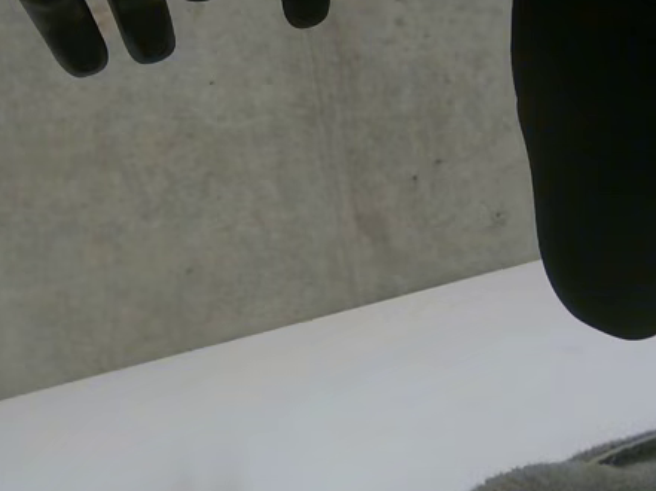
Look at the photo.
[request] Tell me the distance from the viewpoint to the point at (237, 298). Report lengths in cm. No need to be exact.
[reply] About 74 centimetres from the camera.
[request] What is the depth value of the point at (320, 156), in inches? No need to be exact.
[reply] It's roughly 29 inches from the lens.
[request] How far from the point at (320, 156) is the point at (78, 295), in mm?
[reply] Around 336 millimetres, point to point.
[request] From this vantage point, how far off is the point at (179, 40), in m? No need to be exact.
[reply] 0.66 metres or so.
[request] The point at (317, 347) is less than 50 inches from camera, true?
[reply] Yes
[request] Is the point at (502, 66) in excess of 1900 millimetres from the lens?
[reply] No
